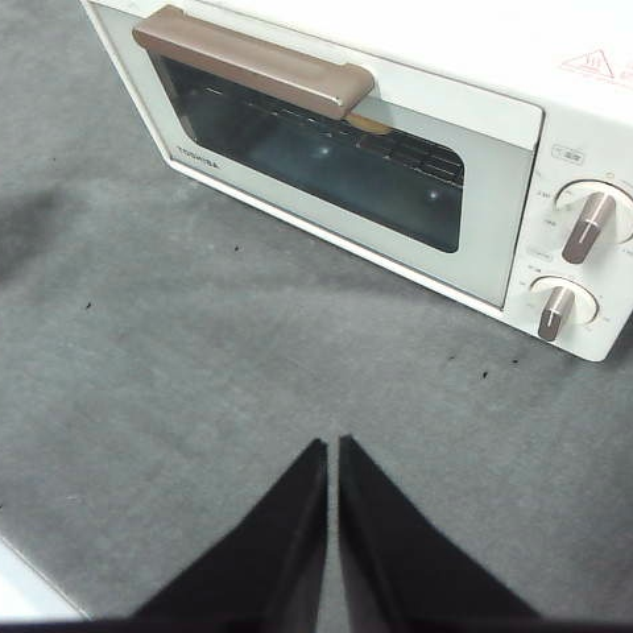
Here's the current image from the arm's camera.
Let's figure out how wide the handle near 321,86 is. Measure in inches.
1.0 in
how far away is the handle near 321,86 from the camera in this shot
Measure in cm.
27.4 cm
